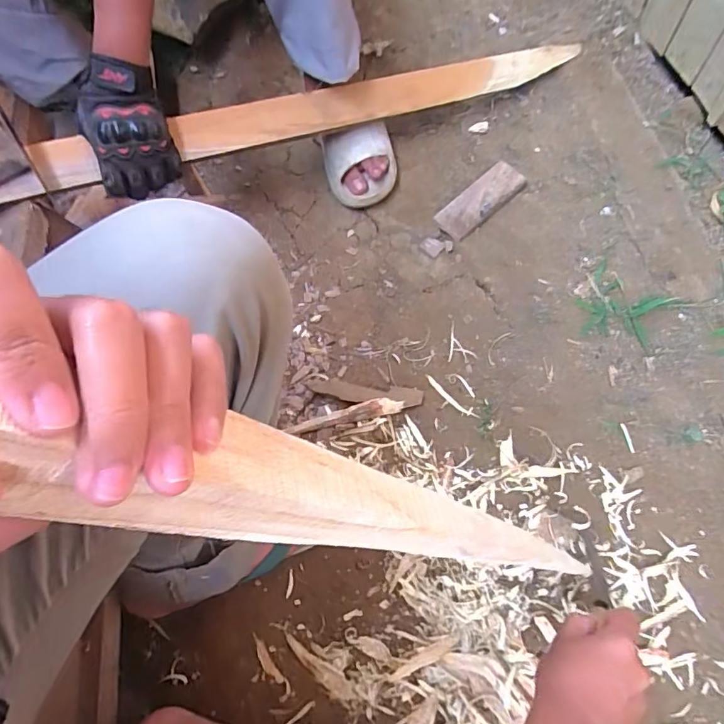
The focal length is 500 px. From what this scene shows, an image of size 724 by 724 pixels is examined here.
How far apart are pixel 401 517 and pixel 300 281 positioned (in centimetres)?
60.5

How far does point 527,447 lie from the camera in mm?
672

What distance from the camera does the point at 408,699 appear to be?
523mm

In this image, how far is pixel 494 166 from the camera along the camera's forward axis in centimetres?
85.4

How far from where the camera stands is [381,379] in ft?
2.426

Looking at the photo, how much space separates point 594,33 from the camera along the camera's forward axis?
0.953 metres

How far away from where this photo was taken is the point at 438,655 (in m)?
0.540

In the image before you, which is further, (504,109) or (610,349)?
(504,109)

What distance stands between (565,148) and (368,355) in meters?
0.503

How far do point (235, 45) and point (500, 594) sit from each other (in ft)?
3.519

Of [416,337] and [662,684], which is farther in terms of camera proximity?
[416,337]

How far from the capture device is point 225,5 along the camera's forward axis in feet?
3.086

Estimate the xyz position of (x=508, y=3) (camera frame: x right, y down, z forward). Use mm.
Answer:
(296, -723, 1014)

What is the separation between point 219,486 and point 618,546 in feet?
1.886

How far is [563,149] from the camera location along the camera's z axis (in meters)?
0.864

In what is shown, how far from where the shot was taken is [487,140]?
89.3 cm

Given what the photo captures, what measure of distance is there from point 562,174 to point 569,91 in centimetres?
18.7

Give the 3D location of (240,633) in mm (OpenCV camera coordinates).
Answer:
(-142, 318, 588)

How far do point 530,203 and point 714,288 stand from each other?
0.990 ft

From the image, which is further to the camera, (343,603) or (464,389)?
(464,389)

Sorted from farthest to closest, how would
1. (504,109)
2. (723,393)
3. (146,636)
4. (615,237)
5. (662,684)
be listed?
(504,109) > (615,237) > (723,393) > (146,636) > (662,684)

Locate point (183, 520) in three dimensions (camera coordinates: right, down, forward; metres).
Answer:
(-0.067, 0.059, 0.189)

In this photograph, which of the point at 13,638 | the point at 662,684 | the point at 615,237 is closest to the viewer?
the point at 13,638
